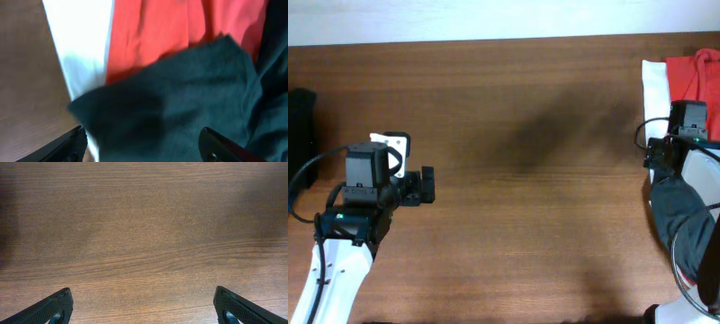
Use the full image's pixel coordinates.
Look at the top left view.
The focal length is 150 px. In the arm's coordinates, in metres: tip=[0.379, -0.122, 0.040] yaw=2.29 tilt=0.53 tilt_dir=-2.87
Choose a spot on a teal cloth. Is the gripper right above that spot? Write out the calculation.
Teal cloth: at (180, 103)
Going straight down, the gripper lands at: (133, 122)
Offset right in the picture ≈ 0.044 m
Offset up in the picture ≈ 0.015 m
Picture right, in the arm's axes = (cos(yaw), sin(yaw)) = (cos(2.29), sin(2.29)) = (-0.659, 0.752)
Picture up, in the arm's axes = (-sin(yaw), cos(yaw)) = (-0.752, -0.659)
Move = offset right × picture right + offset up × picture up = 0.044 × (-0.659, 0.752) + 0.015 × (-0.752, -0.659) = (-0.040, 0.023) m
Goal = tip + move = (0.379, -0.122) + (-0.040, 0.023) = (0.339, -0.099) m
Length of the move = √((-0.040)² + 0.023²) = 0.046 m
Lined up (within 0.02 m)? 0.046 ≥ 0.02, so no
